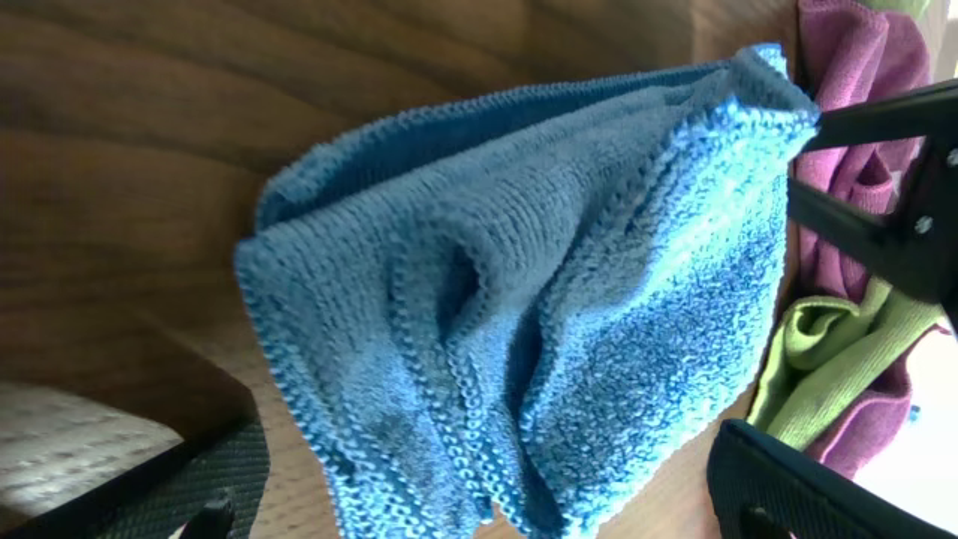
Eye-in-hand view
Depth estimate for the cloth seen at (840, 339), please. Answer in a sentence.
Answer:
It's about 0.329 m away.
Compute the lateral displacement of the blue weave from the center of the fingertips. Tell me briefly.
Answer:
Close to 0.006 m right.
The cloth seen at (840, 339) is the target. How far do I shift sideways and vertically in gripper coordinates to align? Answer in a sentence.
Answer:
Move the gripper 0.245 m right and 0.115 m down.
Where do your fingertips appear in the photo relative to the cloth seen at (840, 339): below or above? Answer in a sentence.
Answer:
The fingertips appear below the cloth seen at (840, 339) in the photo.
